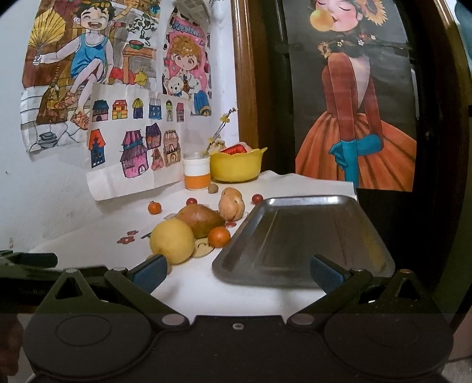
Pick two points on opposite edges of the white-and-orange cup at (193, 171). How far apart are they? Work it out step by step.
Real size: about 7.7 cm
Edges: (184, 172), (210, 170)
Apparent size = sqrt((210 - 184)^2 + (172 - 170)^2) = 26 px
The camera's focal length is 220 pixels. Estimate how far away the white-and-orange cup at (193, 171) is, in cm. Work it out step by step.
Depth = focal length * real size / apparent size = 220 * 7.7 / 26 = 65.2 cm
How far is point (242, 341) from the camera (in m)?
0.05
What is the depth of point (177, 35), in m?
0.53
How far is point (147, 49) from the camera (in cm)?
45.0
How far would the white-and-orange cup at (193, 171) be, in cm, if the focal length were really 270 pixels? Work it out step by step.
Depth = focal length * real size / apparent size = 270 * 7.7 / 26 = 80.0 cm
